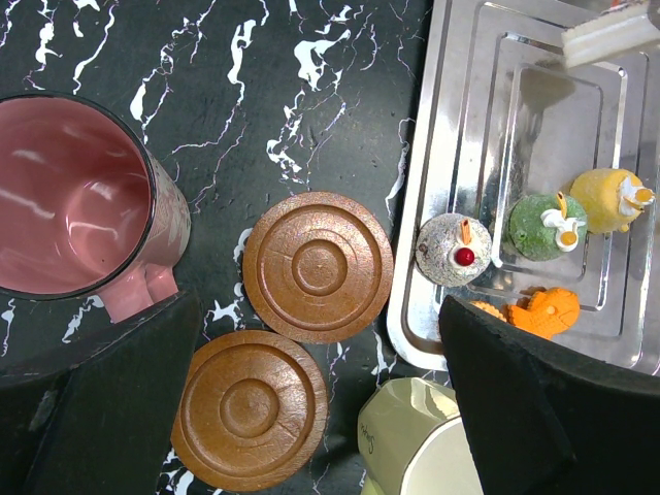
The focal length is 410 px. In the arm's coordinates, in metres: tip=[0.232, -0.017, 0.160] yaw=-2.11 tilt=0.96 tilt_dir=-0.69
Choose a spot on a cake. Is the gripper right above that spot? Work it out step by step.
Cake: at (613, 195)
Where the gripper would land: (280, 291)
Offset right in the image: about 0.259 m
Offset up in the image: about 0.074 m
Image right, in the arm's axes = (cos(yaw), sin(yaw)) = (cos(-2.11), sin(-2.11)) = (-0.513, -0.858)
Image up, in the arm's axes = (-sin(yaw), cos(yaw)) = (0.858, -0.513)
Move = offset right * image right + offset up * image up = 0.259 * (-0.513, -0.858) + 0.074 * (0.858, -0.513) = (-0.069, -0.260) m
Goal = tip + move = (0.232, -0.017) + (-0.069, -0.260) = (0.163, -0.277) m
Length of the move = sqrt((-0.069)^2 + (-0.260)^2) = 0.269 m
Lined up (within 0.02 m)? 0.269 >= 0.02, so no
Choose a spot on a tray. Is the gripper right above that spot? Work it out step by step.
Tray: at (512, 126)
Where the gripper would land: (280, 291)
Offset right in the image: about 0.192 m
Offset up in the image: about 0.136 m
Image right, in the arm's axes = (cos(yaw), sin(yaw)) = (cos(-2.11), sin(-2.11)) = (-0.513, -0.858)
Image up, in the arm's axes = (-sin(yaw), cos(yaw)) = (0.858, -0.513)
Move = offset right * image right + offset up * image up = 0.192 * (-0.513, -0.858) + 0.136 * (0.858, -0.513) = (0.018, -0.235) m
Goal = tip + move = (0.232, -0.017) + (0.018, -0.235) = (0.250, -0.252) m
Length of the move = sqrt(0.018^2 + (-0.235)^2) = 0.236 m
Lined up (within 0.02 m)? 0.236 >= 0.02, so no
